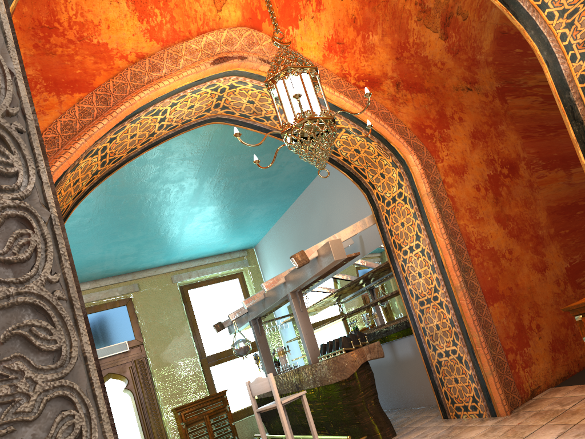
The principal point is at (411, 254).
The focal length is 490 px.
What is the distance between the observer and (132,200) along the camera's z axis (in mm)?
7286

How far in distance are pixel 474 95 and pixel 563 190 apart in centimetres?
194

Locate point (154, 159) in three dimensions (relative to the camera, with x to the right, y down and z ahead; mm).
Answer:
(-3336, -1235, 6317)

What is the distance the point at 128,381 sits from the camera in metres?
10.5

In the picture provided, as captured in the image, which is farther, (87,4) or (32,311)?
(87,4)

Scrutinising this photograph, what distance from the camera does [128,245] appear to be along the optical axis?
910 centimetres

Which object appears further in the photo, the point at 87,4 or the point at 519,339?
the point at 519,339

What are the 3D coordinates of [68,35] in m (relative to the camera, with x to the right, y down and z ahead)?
(-2.89, -1.83, 4.07)

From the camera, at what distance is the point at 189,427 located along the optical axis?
10178 mm

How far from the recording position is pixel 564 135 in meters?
7.64

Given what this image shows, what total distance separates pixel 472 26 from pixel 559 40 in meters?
3.10

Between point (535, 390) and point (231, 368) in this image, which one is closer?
point (535, 390)

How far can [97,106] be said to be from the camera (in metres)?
4.12

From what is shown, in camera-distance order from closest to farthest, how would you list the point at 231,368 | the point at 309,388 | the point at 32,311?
the point at 32,311 → the point at 309,388 → the point at 231,368

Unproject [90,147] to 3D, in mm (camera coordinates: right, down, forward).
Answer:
(-2753, -919, 4172)

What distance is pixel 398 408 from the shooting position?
327 inches

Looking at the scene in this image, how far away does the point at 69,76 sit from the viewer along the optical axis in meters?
4.08

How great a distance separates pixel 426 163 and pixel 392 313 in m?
2.82

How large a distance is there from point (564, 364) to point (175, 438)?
337 inches

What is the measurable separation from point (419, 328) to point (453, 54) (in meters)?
3.73

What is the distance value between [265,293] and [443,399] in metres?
3.56

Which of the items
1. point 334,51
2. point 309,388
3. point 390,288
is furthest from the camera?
point 390,288

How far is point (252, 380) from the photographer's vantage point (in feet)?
38.4
